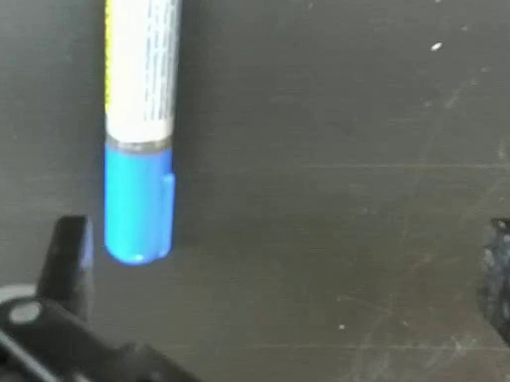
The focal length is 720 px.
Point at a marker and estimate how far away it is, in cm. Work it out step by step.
Position in the image: (143, 1)
Edges: (105, 34), (179, 34)
Span in pixels = 179 - 105 = 74 px
Physical span ≈ 1.9 cm
Distance from the camera = focal length · physical span / span in pixels = 720 · 1.9 / 74 = 18.5 cm
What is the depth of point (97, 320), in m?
0.23
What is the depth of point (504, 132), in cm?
21.0
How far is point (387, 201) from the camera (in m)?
0.22
